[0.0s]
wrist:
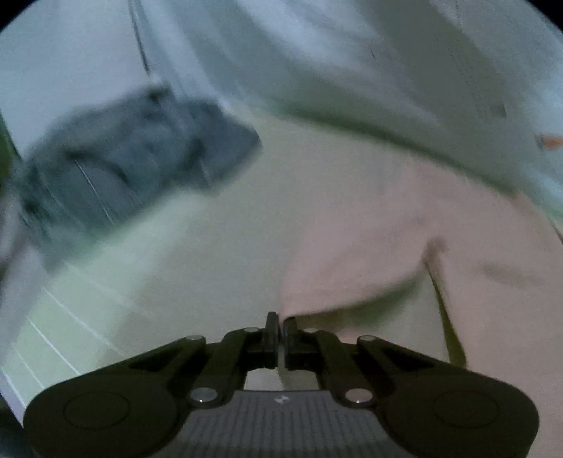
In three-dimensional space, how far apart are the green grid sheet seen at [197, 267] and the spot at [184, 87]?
Around 55.6cm

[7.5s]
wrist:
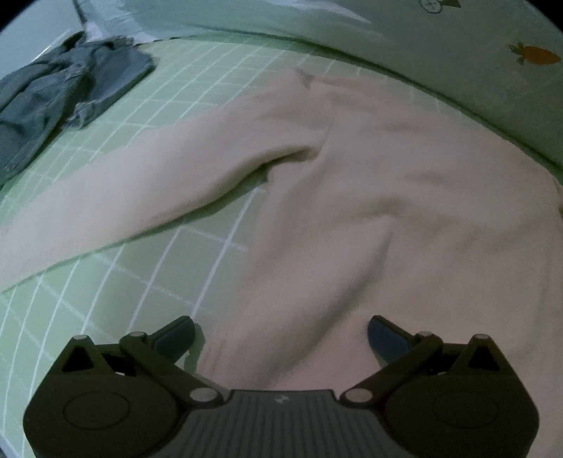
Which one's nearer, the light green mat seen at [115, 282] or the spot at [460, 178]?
The light green mat seen at [115, 282]

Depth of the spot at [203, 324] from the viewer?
Around 15.2cm

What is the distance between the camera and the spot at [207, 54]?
Around 31.0cm

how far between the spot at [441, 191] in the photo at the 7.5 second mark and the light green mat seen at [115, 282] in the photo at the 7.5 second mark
Around 27.7cm

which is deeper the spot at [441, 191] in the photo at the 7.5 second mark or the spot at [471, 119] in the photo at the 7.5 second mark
The spot at [471, 119] in the photo at the 7.5 second mark

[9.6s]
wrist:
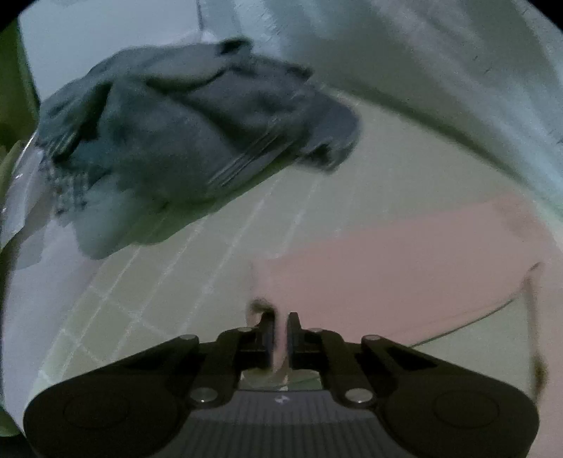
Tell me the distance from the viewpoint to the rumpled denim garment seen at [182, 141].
Around 19.5cm

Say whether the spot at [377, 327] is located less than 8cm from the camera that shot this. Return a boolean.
False

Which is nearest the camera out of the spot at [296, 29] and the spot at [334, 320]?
The spot at [334, 320]

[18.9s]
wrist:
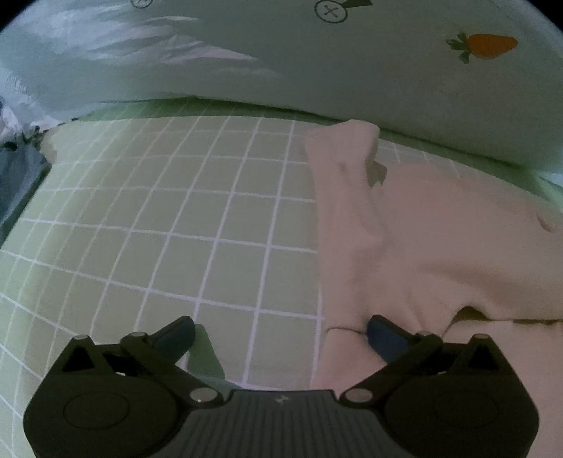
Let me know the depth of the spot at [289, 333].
Around 15.2cm

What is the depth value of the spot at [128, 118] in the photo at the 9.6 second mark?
Around 15.9cm

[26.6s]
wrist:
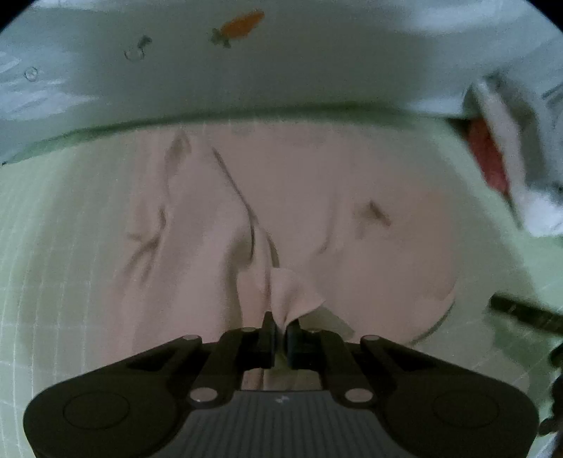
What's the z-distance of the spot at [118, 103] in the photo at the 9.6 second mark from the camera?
Around 14.8cm

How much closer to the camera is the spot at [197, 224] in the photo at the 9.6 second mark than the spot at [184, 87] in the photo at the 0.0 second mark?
31.8cm

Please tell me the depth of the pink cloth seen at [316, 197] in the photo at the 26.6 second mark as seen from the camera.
Around 26.8cm

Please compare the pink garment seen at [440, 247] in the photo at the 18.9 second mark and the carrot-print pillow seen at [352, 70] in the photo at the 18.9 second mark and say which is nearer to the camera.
The pink garment

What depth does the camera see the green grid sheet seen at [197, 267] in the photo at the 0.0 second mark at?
Around 25.7cm

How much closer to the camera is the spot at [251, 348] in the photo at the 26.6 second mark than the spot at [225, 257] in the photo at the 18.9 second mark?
8.6cm

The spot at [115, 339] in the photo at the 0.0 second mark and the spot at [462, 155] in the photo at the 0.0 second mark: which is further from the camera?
The spot at [462, 155] in the photo at the 0.0 second mark

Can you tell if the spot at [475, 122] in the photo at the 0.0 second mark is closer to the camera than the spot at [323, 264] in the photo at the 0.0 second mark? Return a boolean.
False

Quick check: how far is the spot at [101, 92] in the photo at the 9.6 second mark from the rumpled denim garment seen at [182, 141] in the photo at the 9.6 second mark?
Around 8.7cm

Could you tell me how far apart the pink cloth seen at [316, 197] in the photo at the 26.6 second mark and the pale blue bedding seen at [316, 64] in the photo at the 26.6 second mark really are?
Around 21.5cm

